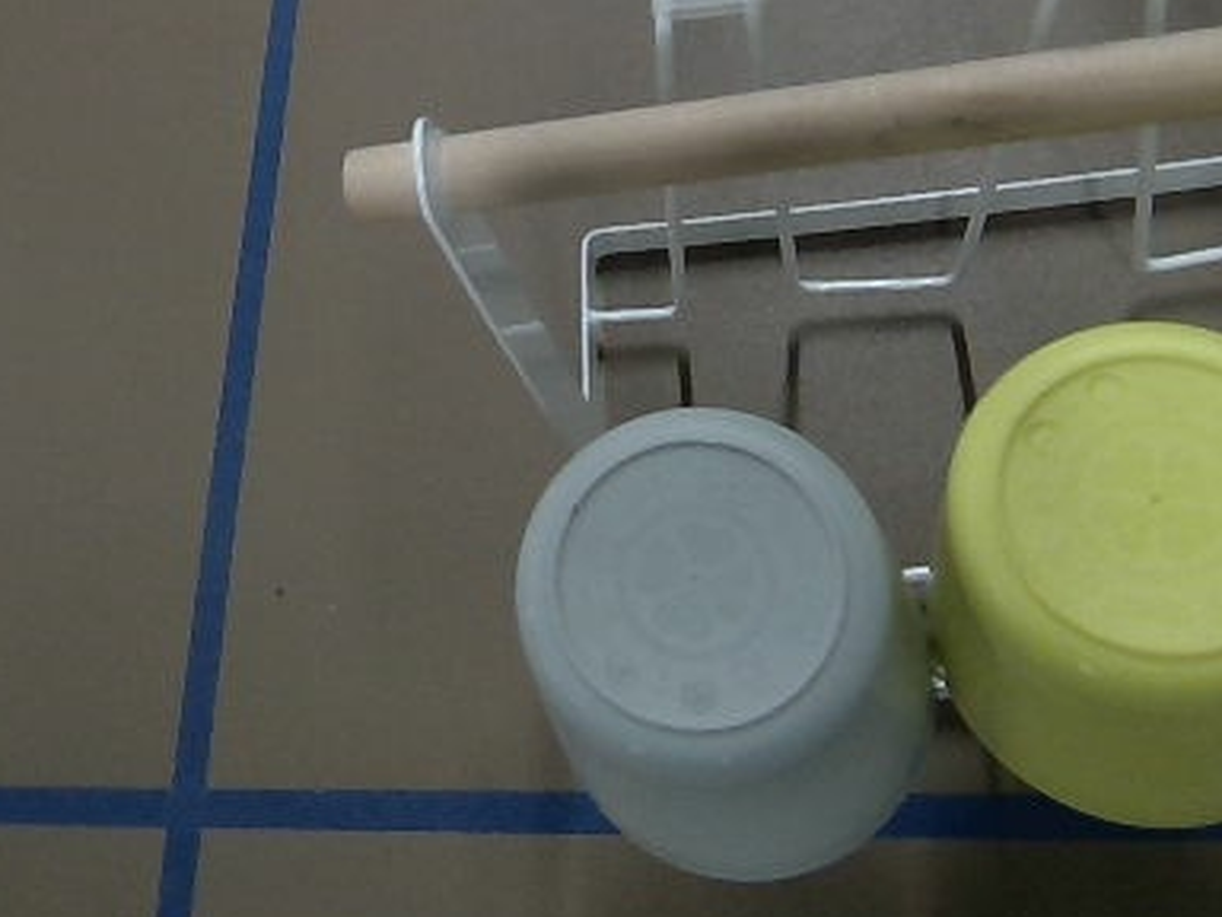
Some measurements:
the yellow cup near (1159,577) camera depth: 203 millimeters
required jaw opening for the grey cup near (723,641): 56 millimeters
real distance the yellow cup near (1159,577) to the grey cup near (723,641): 61 millimeters
